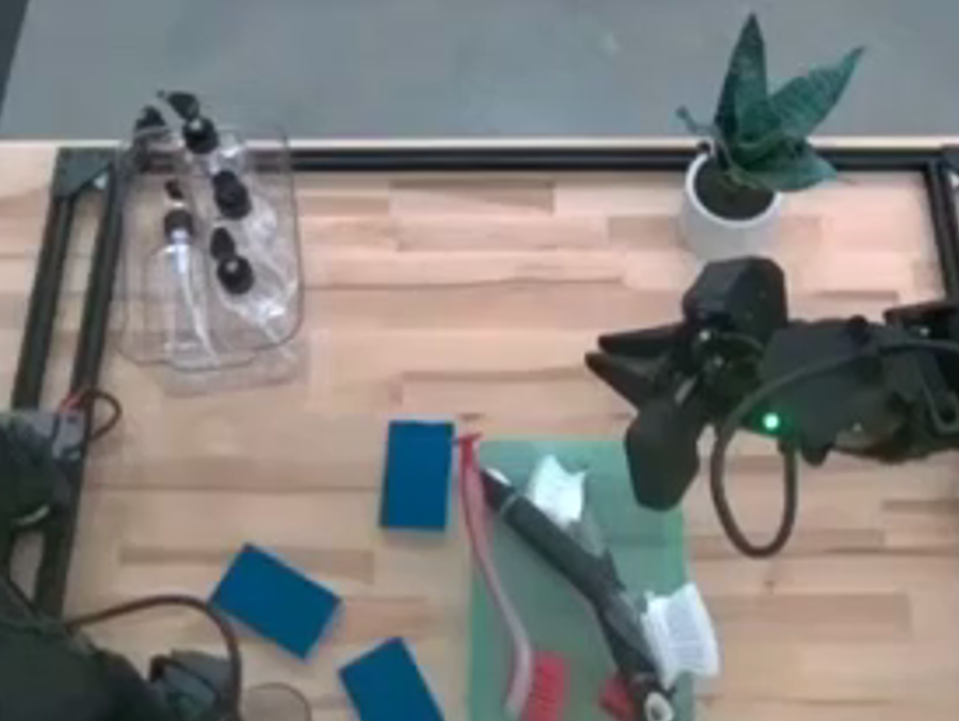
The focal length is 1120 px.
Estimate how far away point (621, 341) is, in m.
0.736
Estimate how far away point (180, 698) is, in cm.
80.1
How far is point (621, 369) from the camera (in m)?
0.706
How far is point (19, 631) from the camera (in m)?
0.647
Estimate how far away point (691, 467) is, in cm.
65.5
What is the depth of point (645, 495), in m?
0.651
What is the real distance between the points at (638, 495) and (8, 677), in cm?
37.9
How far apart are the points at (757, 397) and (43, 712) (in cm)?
45.3
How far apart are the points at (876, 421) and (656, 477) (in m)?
0.129
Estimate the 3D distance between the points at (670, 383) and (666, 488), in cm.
7.1
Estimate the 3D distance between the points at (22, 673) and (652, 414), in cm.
39.3
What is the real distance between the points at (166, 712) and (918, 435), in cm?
47.7
